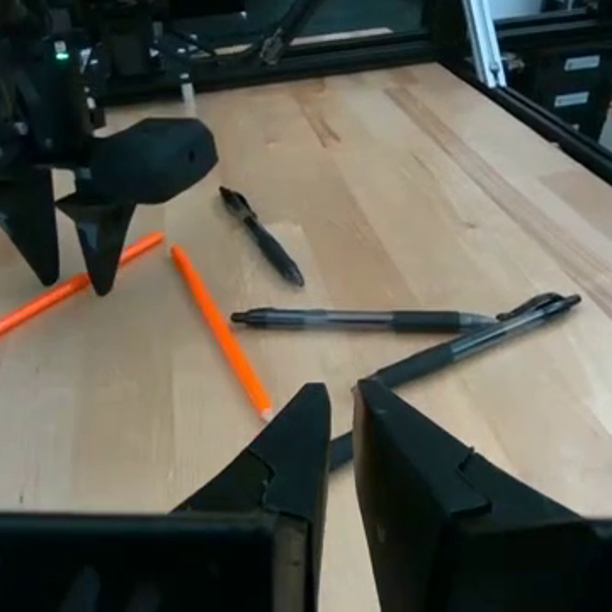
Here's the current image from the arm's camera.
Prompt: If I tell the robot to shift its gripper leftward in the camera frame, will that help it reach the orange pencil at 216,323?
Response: yes

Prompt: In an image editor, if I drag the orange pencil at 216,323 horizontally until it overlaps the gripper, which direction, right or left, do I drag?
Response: right

